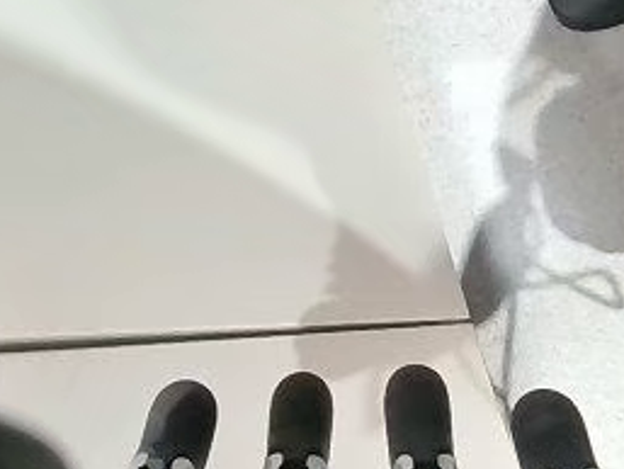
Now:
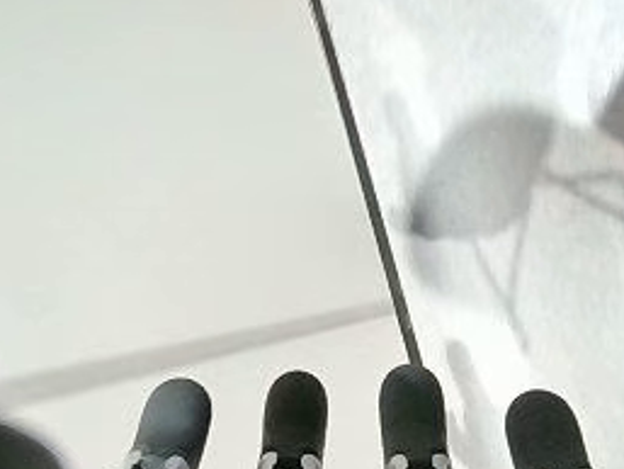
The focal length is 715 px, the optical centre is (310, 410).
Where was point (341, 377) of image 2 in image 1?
hidden
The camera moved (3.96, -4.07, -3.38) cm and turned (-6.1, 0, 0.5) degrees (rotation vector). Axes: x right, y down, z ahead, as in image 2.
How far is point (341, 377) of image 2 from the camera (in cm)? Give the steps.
Match in image 1: hidden, so can't triangulate
Depth ≈ 40.7 cm
